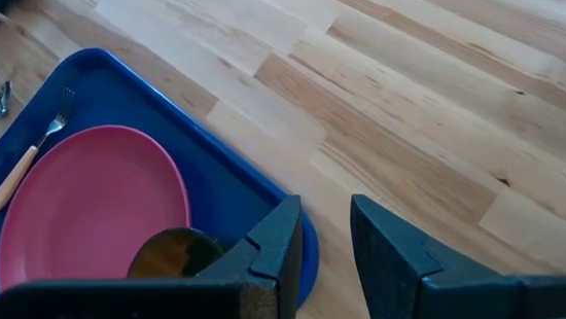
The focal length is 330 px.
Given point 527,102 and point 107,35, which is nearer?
point 527,102

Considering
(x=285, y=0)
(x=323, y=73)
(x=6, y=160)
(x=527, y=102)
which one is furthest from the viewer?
(x=6, y=160)

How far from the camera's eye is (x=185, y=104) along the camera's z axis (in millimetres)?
428

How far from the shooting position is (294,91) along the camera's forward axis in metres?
0.38

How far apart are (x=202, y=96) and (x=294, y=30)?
0.14 metres

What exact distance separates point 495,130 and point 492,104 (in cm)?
2.6

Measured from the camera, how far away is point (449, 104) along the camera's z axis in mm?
327

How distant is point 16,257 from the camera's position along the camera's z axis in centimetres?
42.3

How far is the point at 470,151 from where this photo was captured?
31.2cm

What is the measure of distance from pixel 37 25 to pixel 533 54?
0.70 meters

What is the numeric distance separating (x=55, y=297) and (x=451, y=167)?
1.100 ft

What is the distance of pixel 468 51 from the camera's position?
1.089 ft

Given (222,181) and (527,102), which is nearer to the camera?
(527,102)

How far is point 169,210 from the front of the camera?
392 millimetres

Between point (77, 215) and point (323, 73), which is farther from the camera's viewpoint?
point (77, 215)

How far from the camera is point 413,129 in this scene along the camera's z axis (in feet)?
1.09

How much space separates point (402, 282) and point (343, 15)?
14.81 inches

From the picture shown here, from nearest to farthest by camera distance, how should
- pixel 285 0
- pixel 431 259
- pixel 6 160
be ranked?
pixel 431 259, pixel 285 0, pixel 6 160

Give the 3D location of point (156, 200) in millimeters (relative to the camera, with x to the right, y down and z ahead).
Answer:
(-148, 48, 403)

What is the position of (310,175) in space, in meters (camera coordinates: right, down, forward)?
(0.029, 0.017, 0.357)

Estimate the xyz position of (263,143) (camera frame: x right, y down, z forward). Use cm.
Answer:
(-2.1, -1.8, 38.2)

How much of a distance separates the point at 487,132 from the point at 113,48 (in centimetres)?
49.3

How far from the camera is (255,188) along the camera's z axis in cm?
36.8
